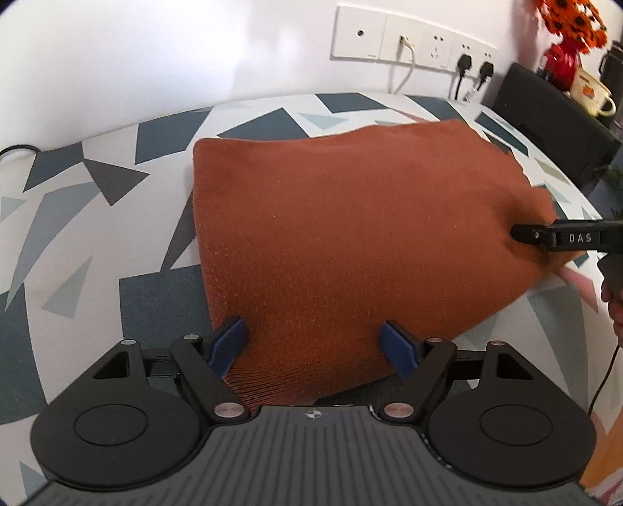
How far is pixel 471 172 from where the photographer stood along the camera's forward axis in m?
0.285

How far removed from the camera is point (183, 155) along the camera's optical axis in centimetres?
28.1

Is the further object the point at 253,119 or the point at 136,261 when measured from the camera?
the point at 253,119

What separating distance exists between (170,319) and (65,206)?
20.3 cm

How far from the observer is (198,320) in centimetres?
17.8

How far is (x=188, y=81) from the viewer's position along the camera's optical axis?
32.4 cm

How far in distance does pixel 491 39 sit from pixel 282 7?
1.535ft

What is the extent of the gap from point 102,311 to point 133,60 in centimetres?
32.1

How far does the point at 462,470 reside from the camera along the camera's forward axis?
1.49 inches

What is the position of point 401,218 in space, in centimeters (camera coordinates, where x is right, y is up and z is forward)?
(6.9, 2.9, 21.8)

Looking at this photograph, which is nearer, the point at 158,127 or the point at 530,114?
the point at 158,127

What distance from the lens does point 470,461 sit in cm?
4.0

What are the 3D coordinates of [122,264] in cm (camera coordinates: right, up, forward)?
(-15.1, -0.7, 19.5)

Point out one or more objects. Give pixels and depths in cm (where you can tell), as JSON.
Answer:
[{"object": "rust-orange knit garment", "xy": [350, 233]}, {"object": "white table cover", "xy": [97, 217], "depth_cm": 22.0}, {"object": "cream mug", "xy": [592, 93]}]

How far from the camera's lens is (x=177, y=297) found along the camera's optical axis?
0.185 meters

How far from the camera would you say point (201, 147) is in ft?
0.763

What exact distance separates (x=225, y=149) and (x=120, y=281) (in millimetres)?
142

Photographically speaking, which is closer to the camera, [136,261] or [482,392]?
[482,392]
